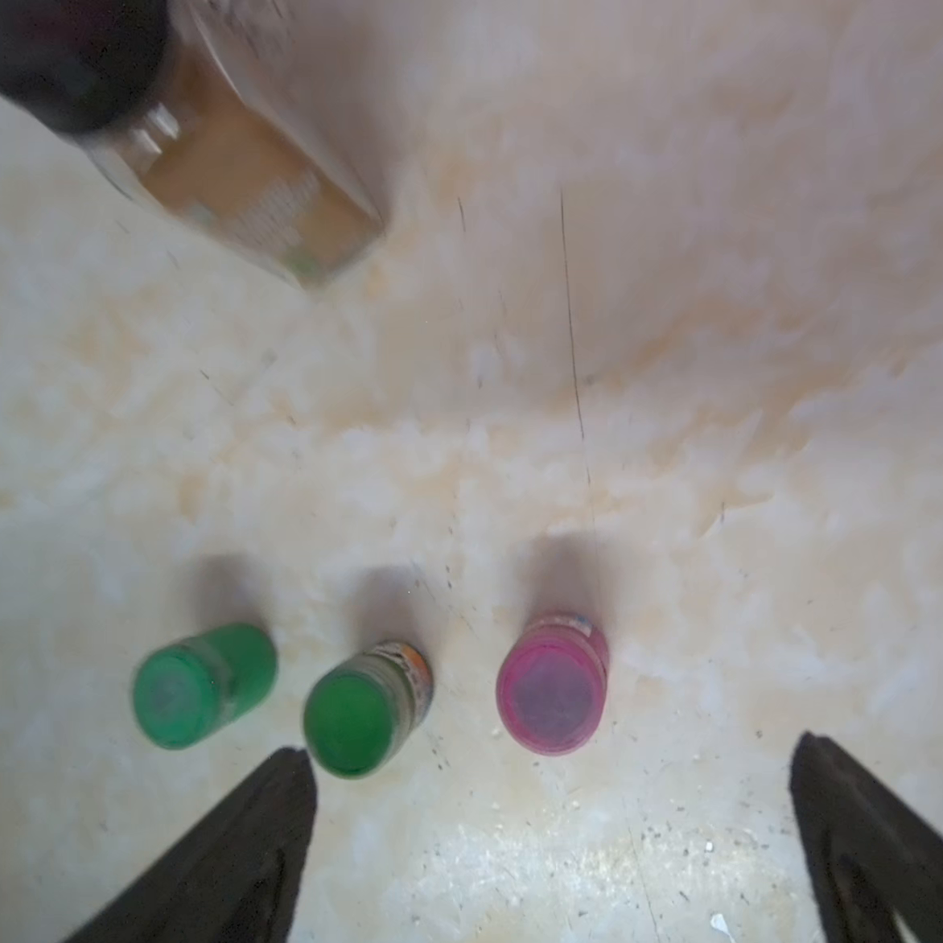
[request] Am I right that the green jar seen at (207, 678) is wider than 2.9 inches? True or false?
[reply] false
[request] Need the farther of the green jar seen at (207, 678) and the lid seen at (67, 55) from the camera.
[reply] the green jar
[request] Any idea how far the lid seen at (67, 55) is from the green jar seen at (207, 678)?
[reply] around 6.5 inches
